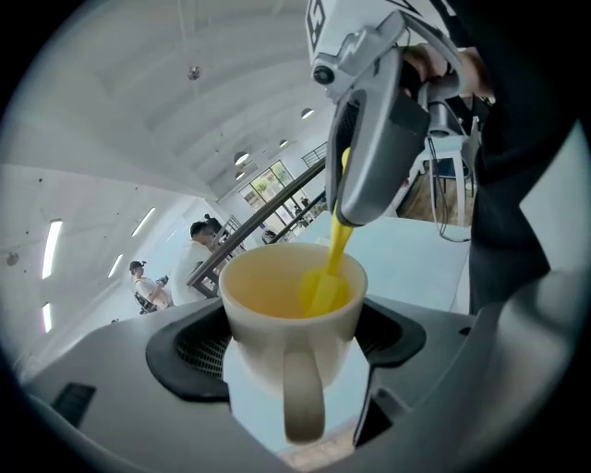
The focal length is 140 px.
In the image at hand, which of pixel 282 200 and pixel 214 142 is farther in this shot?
pixel 214 142

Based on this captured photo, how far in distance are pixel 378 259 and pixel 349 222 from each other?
1.376ft

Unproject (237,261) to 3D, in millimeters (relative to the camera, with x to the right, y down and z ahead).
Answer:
(-35, 19, 83)

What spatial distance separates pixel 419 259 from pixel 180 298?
58.60 inches

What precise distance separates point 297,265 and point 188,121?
4.21 m

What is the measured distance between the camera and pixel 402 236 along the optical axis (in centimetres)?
39.9

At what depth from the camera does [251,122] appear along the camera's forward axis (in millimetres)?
4063

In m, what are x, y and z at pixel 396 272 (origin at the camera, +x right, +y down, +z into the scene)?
(0.290, 0.115, 0.331)

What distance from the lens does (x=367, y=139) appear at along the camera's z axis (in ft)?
0.16

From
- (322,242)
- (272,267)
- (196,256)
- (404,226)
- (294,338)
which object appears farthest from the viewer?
(196,256)

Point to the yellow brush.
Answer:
(331, 273)

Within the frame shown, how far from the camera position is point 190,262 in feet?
3.42

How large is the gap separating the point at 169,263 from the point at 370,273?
5.72 meters

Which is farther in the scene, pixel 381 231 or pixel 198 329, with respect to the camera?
pixel 381 231

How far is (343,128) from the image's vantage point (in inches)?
3.55

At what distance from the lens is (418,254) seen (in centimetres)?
31.8

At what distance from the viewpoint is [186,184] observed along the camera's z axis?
91.84 inches

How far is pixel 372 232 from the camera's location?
506 millimetres
